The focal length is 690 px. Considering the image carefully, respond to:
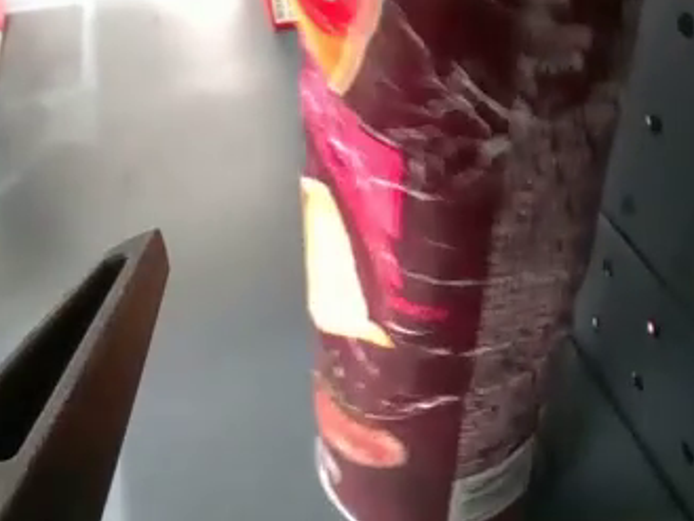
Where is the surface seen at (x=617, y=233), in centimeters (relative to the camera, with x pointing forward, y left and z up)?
(19.4, -7.8, 0.8)

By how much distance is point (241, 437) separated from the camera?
220 millimetres

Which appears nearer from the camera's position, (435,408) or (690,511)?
(435,408)

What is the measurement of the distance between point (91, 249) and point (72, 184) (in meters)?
0.047

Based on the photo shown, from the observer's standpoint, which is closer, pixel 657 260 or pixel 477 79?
pixel 477 79

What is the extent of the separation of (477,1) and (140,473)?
186 millimetres

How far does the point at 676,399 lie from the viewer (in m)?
0.184

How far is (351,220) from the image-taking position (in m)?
0.109

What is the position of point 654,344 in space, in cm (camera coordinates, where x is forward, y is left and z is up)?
(18.9, -8.7, -2.4)

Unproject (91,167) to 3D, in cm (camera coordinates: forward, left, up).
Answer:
(32.3, 11.6, 4.2)

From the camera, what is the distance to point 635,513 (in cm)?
19.2

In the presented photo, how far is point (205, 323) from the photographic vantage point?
0.828 ft

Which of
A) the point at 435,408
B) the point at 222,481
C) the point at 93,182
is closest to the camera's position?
the point at 435,408

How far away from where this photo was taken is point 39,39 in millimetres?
414

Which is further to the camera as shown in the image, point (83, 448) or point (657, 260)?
point (657, 260)

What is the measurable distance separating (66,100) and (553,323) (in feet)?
1.047

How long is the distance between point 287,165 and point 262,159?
0.043 ft

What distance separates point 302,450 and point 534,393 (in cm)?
9.9

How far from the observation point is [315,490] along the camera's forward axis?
20.6 cm

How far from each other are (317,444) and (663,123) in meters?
0.135

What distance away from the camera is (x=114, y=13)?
425 millimetres

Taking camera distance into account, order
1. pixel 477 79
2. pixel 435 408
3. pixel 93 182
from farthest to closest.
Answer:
pixel 93 182, pixel 435 408, pixel 477 79

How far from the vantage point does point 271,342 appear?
0.803 feet
